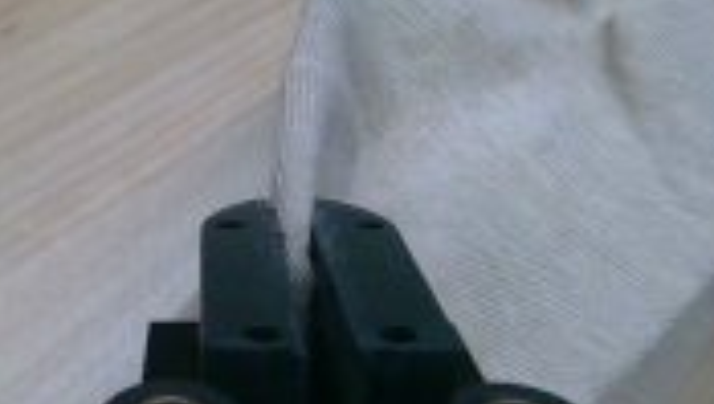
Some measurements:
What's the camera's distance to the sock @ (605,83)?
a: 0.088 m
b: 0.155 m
b
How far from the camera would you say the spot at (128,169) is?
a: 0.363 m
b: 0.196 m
b
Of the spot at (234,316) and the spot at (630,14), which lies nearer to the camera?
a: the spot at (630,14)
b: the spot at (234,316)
b
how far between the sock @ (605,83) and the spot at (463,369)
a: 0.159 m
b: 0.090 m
b
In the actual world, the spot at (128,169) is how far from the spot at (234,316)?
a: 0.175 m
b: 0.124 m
b
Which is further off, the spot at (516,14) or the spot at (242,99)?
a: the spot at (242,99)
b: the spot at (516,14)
a
